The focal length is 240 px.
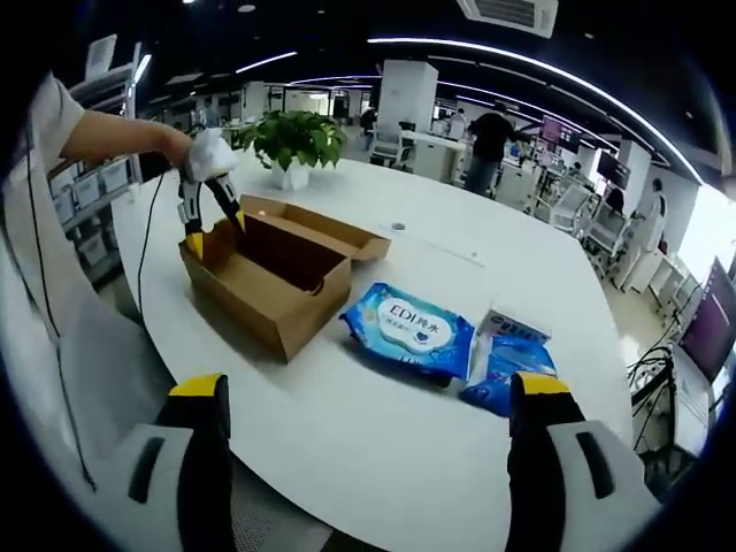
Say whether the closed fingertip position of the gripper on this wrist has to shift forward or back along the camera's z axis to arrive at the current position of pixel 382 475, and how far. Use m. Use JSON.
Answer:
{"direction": "forward", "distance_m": 0.066}

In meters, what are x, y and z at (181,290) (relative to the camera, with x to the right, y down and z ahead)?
(-0.372, 0.038, 0.373)

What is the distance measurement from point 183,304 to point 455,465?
49.6 centimetres

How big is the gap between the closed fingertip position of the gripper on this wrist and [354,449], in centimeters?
17.2

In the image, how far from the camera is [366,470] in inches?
7.76

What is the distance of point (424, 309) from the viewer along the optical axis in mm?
349

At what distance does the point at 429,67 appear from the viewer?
393.5 centimetres

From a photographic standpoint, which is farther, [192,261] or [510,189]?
[510,189]

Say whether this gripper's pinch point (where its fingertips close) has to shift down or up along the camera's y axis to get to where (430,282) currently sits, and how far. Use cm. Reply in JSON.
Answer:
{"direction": "up", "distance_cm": 3.4}

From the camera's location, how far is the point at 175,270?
414 millimetres

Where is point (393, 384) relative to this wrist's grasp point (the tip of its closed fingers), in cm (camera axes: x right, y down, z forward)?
(2.1, 9.3, 16.3)

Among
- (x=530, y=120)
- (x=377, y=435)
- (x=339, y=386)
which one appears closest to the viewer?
(x=377, y=435)

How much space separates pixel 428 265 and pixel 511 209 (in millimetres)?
688

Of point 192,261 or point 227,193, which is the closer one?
point 192,261

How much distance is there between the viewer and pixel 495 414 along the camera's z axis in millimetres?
253

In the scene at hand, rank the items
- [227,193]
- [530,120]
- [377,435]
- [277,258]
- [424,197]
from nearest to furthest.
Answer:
[377,435] < [227,193] < [277,258] < [424,197] < [530,120]

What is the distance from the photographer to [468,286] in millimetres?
464

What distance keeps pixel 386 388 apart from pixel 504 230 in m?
0.673

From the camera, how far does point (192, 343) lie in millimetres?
291

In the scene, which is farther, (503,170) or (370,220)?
(503,170)

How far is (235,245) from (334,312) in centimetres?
28.7

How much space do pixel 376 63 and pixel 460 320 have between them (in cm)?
620.6

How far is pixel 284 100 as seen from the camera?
194.90 inches

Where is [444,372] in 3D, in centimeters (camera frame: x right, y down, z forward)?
(9.3, 12.4, 26.9)

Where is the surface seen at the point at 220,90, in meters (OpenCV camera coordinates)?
(-3.776, -4.602, 3.958)

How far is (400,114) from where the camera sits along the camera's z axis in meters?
4.655

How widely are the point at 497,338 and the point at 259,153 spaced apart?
868 mm
